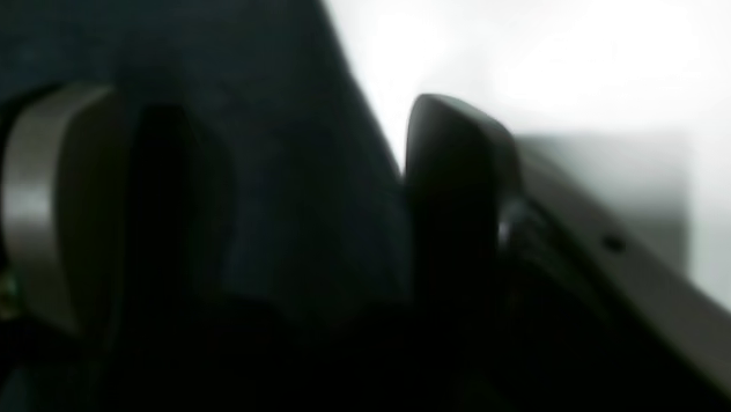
### distance from camera to the spot at pixel <257, 145>?
About 4.1 inches.

### Compared with the spot at pixel <93, 124>, is the spot at pixel <665, 105> farther from the camera? Reply YES or NO.
YES.

### The spot at pixel <322, 111>: more than 7 inches from the lens or not? Reply YES or NO.
NO.

### Range to the spot at pixel <397, 43>?
About 4.6 inches.

### The spot at pixel <76, 6> to the spot at pixel <669, 148>, how far?
About 4.1 inches.

### What's the camera's distance to the spot at pixel <669, 148>?
About 4.5 inches.

### what depth is the spot at pixel <76, 6> at
About 4.2 inches.

